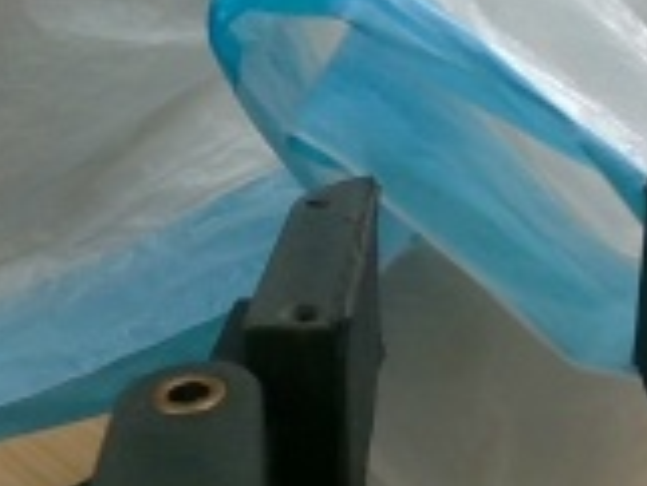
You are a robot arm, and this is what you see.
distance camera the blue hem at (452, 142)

Looking through the camera, the blue hem at (452, 142) is about 5.6 inches away.

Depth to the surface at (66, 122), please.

From the viewpoint of this photo, the surface at (66, 122) is 7.7 inches away.

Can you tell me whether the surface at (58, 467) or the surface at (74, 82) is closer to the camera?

Between the surface at (58, 467) and the surface at (74, 82), the one more in the foreground is the surface at (74, 82).

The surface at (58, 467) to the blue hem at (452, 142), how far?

The real-world distance between the surface at (58, 467) and the blue hem at (452, 142) is approximately 12.5 inches.

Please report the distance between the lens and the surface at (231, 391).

Measured from the camera, the surface at (231, 391) is 2.8 inches away.

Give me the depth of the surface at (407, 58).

Looking through the camera, the surface at (407, 58) is about 5.6 inches away.

